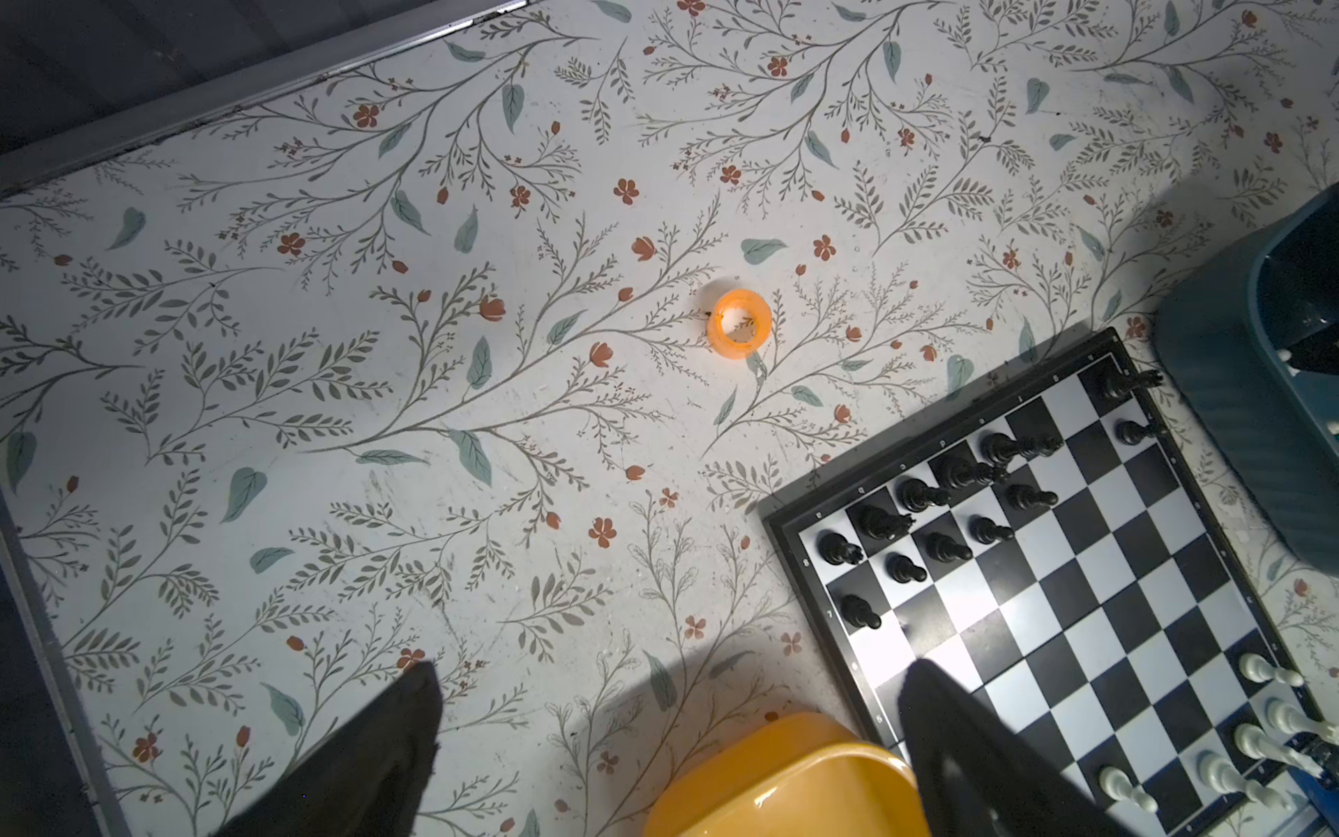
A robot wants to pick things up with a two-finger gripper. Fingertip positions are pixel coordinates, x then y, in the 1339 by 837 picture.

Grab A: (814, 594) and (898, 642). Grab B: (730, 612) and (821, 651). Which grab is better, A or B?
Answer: A

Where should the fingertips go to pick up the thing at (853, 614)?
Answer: [[847, 668], [875, 563]]

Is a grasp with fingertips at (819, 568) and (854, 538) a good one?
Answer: Yes

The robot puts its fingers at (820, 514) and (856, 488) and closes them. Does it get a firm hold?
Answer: No

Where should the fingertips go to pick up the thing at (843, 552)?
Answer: [[804, 523], [868, 578]]

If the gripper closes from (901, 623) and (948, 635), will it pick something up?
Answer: No

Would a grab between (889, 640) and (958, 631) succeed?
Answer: No

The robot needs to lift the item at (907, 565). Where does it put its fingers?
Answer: [[870, 572], [937, 566]]

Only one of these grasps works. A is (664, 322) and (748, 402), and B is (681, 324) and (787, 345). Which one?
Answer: B

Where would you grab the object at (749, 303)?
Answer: [[702, 297], [772, 358]]

